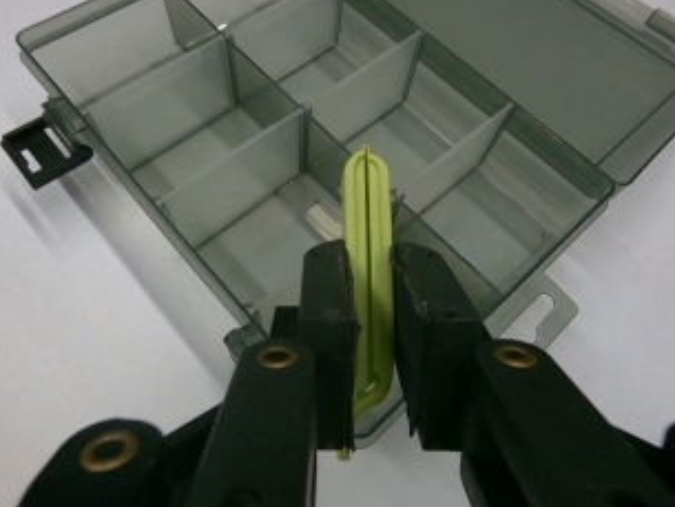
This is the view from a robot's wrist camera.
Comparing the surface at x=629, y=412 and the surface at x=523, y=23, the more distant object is the surface at x=523, y=23.
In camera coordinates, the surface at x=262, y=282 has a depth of 191 mm.
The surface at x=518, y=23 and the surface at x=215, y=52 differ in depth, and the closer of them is the surface at x=215, y=52.
